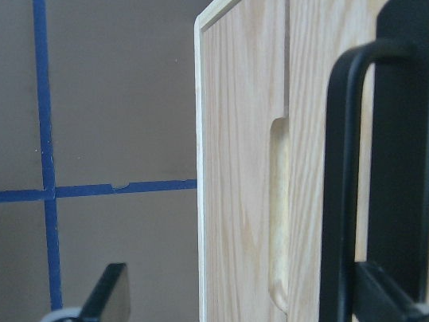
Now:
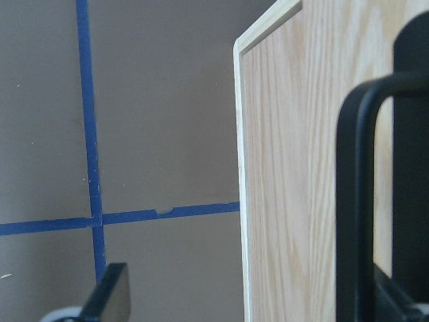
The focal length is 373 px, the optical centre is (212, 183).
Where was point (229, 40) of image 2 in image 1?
[191, 17]
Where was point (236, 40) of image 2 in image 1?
[198, 16]
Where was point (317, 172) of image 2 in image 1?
[269, 145]
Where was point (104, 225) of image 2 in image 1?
[57, 199]
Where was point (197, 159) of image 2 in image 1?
[155, 134]
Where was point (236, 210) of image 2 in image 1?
[193, 187]
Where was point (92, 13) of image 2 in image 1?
out of view
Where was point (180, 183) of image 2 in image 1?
[137, 158]
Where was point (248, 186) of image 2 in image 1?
[205, 163]
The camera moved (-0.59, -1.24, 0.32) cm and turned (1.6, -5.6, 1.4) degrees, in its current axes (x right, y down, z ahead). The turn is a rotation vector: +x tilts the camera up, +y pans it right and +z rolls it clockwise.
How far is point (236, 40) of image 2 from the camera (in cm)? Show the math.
Match in image 1: (198, 16)
Lens distortion: small
With the camera's turn undone = (198, 16) rotated by (-1.6, 5.6, -1.4) degrees = (231, 28)
Disparity in y = 28 - 40 = -12 px
Pixels from centre = 28 - 183 = -155 px
Depth = (focal length * move down - pixels from centre * move ahead) / disparity = (373 * (-1.24) - (-155) * 0.32) / (-12) = (-462.52 - (-49.6)) / (-12) = -412.92 / (-12) = 34.4 cm
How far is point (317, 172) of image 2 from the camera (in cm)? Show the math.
Match in image 1: (269, 145)
Lens distortion: small
With the camera's turn undone = (269, 145) rotated by (-1.6, 5.6, -1.4) degrees = (306, 153)
Disparity in y = 153 - 172 = -19 px
Pixels from centre = 153 - 183 = -30 px
Depth = (focal length * move down - pixels from centre * move ahead) / disparity = (373 * (-1.24) - (-30) * 0.32) / (-19) = (-462.52 - (-9.6)) / (-19) = -452.92 / (-19) = 23.8 cm
